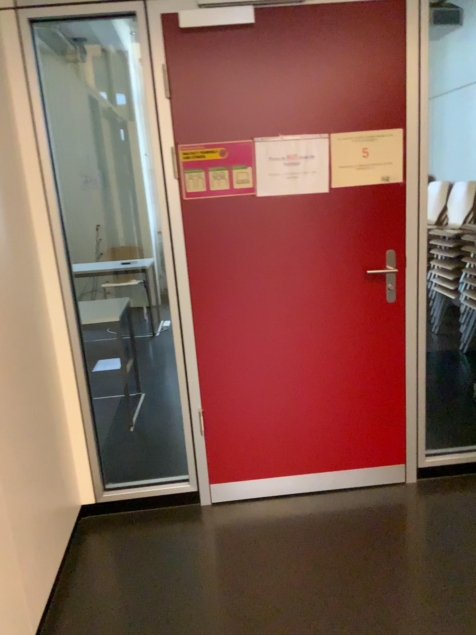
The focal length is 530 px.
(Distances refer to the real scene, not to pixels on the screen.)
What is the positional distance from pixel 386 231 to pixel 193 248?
0.82 m

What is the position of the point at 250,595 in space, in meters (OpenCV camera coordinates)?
(0.05, 1.03, 1.89)

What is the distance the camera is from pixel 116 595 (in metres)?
1.95

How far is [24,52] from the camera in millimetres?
1975

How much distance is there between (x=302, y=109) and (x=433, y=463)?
1.76 m

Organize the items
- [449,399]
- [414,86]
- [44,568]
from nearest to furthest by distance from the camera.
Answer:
1. [44,568]
2. [414,86]
3. [449,399]

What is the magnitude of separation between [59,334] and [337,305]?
121 cm

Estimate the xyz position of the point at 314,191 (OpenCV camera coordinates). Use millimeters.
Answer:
(322, -494, 2176)

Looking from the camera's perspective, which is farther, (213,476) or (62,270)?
(213,476)

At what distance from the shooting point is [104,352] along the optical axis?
137 inches

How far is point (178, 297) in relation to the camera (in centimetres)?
224

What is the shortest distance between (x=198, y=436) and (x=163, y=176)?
1.15m

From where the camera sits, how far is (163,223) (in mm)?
2172

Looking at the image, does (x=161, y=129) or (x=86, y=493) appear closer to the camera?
(x=161, y=129)

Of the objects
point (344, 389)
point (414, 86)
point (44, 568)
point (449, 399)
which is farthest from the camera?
point (449, 399)

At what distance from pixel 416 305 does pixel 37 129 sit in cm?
172

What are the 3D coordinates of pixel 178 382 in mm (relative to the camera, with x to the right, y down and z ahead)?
(-257, 315, 2318)

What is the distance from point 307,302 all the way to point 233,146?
2.37 feet

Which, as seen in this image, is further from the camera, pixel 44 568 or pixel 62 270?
pixel 62 270

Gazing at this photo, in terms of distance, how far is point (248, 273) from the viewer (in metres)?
2.24

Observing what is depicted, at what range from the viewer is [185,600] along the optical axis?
190 cm

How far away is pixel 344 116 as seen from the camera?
6.92ft

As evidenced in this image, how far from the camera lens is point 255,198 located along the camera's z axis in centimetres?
216
